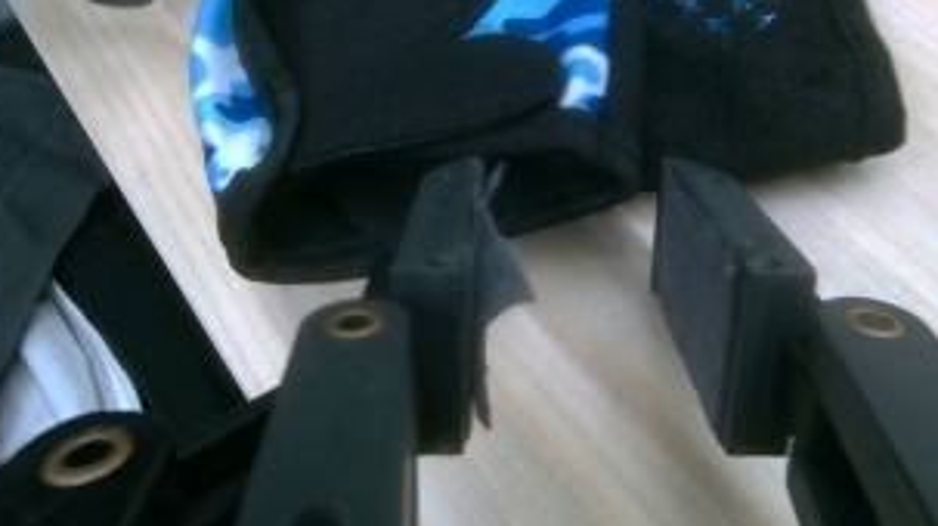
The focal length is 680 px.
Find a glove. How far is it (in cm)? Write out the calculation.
Position in the image: (416, 35)
Edge pixels: (194, 44), (636, 28)
Size in pixels = √((636 - 194)² + (44 - 28)²) = 442 px
True size ≈ 7.9 cm
Depth = focal length · true size / size in pixels = 680 · 7.9 / 442 = 12.2 cm
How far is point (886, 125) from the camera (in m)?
0.12
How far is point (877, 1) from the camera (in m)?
0.14
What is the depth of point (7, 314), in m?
0.22
